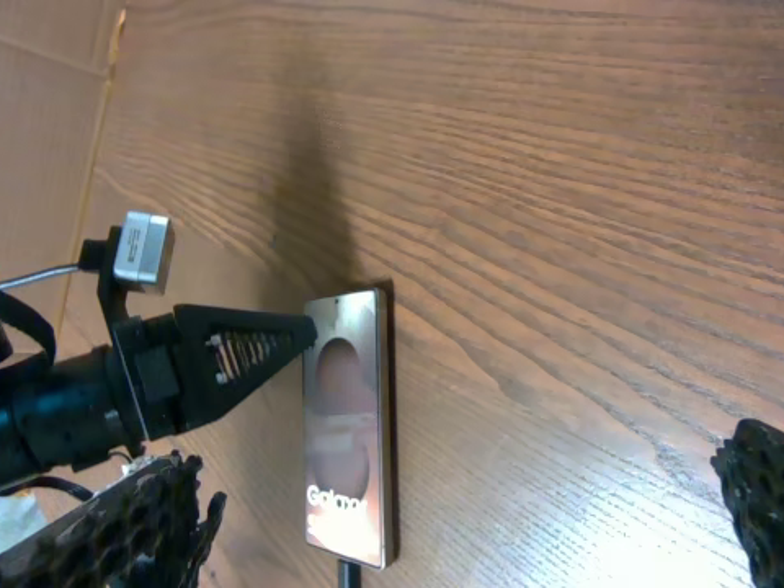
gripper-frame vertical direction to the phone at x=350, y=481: down
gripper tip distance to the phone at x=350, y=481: 9.9 inches
